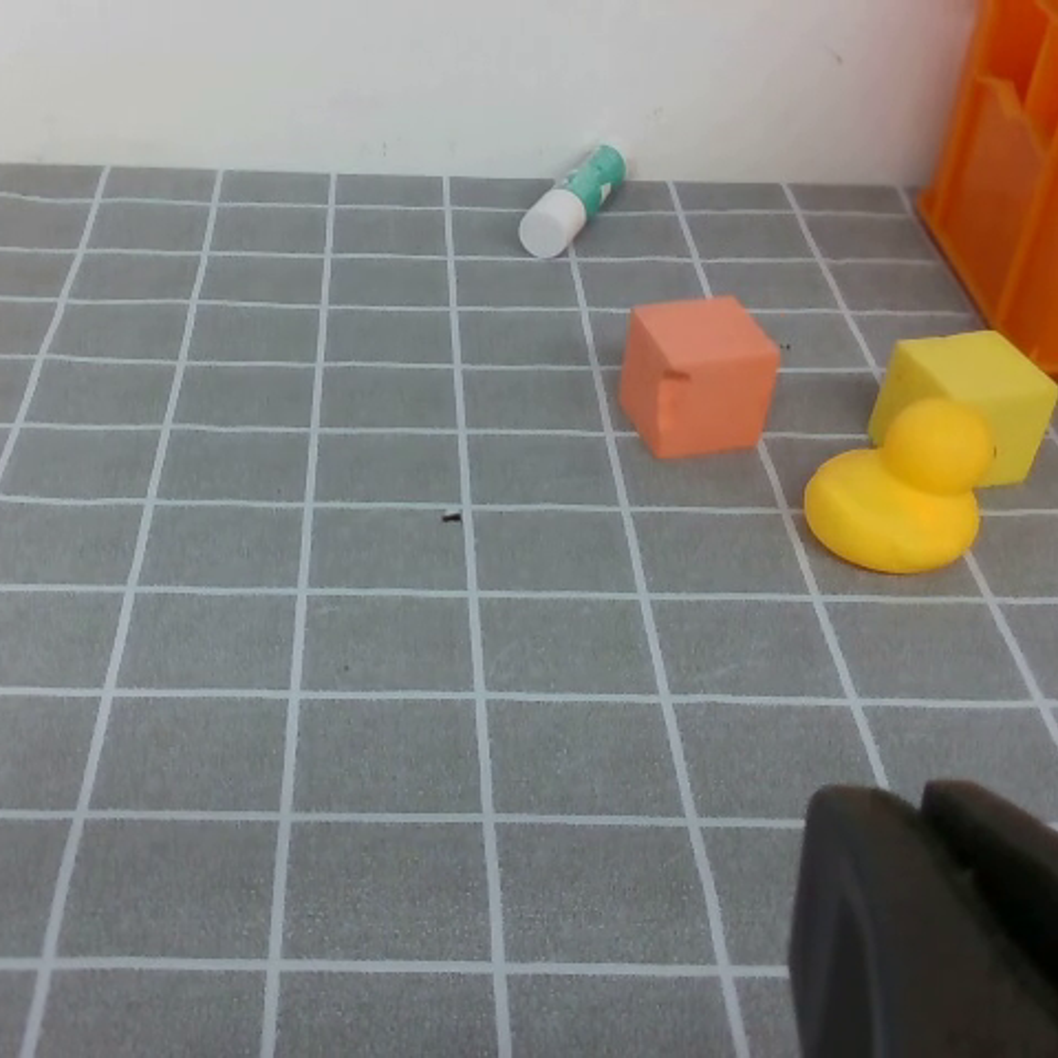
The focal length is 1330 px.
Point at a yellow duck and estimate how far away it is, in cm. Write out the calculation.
Position in the image: (893, 508)
Opposite edges: (879, 447), (954, 559)
Apparent span = sqrt((954 - 879)^2 + (559 - 447)^2) = 135 px
Physical span: about 3.8 cm
Depth = focal length * physical span / apparent span = 1330 * 3.8 / 135 = 37.4 cm
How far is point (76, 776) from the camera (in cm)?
32.7
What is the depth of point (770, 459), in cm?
43.2
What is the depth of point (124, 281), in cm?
51.1
